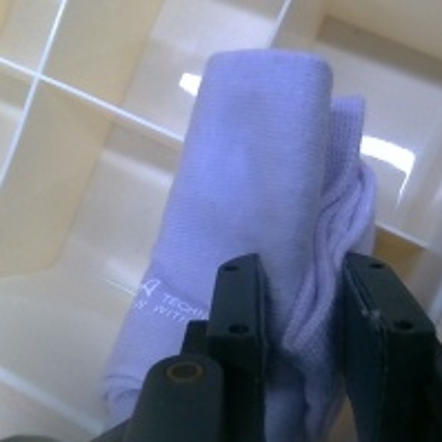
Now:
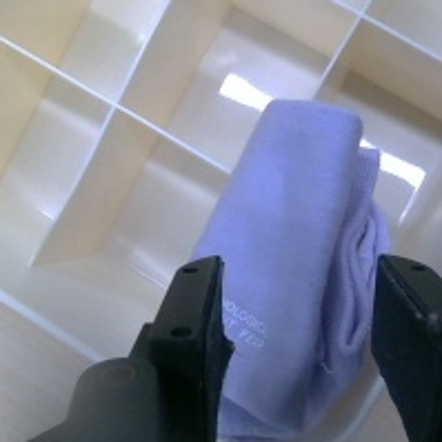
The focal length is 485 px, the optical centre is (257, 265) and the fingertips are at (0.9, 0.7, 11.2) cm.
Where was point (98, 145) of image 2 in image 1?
[24, 127]
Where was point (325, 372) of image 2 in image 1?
[309, 401]
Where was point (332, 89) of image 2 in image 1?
[306, 39]
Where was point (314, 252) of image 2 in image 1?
[284, 248]
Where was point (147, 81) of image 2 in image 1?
[82, 47]
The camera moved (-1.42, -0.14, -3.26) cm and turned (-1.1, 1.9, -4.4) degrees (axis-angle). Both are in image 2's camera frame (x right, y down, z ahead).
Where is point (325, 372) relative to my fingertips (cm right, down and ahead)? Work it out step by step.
Same point in image 1: (309, 401)
Lens distortion: small
Without the rotation = (309, 401) rotated by (1.1, -1.9, 4.4) degrees = (282, 394)
Shift in x = 282 − 325 = -43 px
Pixels from centre = 282 − 257 = 25 px
Depth = (focal length × move right − pixels from centre × move ahead) / shift = (485 × (-1.42) − 25 × (-3.26)) / (-43) = (-688.7 − (-81.5)) / (-43) = -607.2 / (-43) = 14.1 cm
Right of the camera = (x − centre x) × depth / focal length = (325 − 257) × 14.1 / 485 = 2.0 cm
Down from the camera = (y − centre y) × depth / focal length = (372 − 265) × 14.1 / 485 = 3.1 cm
From the fingertips = (right, down, depth) − fingertips = (2.0, 3.1, 14.1) − (0.9, 0.7, 11.2) = (1.1, 2.4, 2.9) cm
Between the fingers? no
